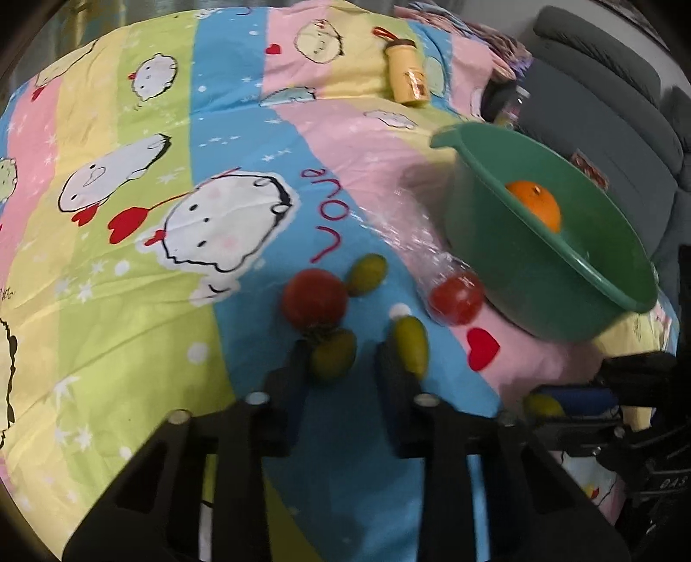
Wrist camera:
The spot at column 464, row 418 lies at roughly 6.7cm from the camera.
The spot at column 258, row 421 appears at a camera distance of 6.8cm.
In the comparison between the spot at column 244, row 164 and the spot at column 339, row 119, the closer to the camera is the spot at column 244, row 164.
